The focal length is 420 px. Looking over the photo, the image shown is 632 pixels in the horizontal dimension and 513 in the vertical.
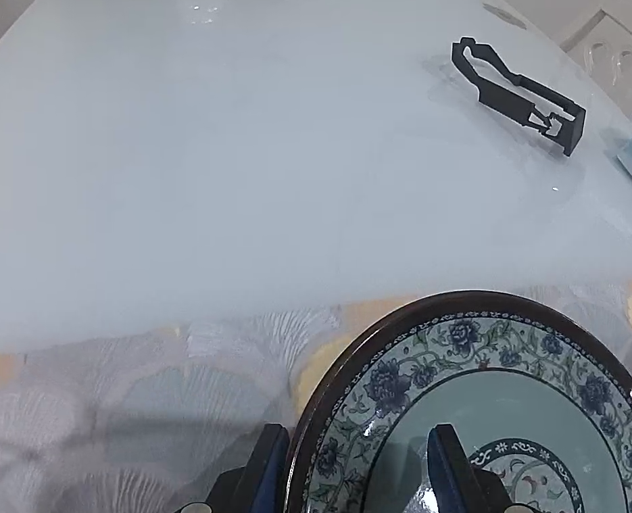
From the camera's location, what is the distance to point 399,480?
0.369 feet

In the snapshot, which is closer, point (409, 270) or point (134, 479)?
point (134, 479)

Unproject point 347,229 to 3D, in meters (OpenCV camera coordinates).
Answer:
(0.015, -0.013, 0.196)

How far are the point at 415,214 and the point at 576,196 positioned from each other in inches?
6.36

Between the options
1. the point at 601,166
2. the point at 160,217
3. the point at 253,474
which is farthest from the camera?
the point at 601,166

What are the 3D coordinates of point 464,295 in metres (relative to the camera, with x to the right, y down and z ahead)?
(0.055, 0.013, 0.147)

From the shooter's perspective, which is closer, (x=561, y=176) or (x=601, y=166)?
(x=561, y=176)

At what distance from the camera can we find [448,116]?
28.8 cm

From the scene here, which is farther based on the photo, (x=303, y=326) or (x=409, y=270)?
(x=409, y=270)

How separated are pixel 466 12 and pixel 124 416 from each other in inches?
25.17

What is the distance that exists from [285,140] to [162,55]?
0.452 feet

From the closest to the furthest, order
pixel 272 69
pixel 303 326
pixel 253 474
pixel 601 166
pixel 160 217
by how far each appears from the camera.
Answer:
pixel 253 474 < pixel 303 326 < pixel 160 217 < pixel 272 69 < pixel 601 166

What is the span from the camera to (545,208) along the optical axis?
250 mm

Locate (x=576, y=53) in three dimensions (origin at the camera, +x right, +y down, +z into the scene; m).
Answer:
(0.474, -0.417, 0.615)

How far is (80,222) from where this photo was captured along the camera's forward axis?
0.562ft

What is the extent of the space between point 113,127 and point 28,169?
0.05m

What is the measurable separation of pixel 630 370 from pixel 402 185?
16.2 centimetres

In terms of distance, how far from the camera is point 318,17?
359 millimetres

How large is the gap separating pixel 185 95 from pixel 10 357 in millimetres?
182

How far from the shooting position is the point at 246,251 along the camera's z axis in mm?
178

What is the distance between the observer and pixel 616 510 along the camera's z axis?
4.56 inches

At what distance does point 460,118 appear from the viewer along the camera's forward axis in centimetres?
29.1

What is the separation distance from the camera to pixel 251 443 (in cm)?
12.1
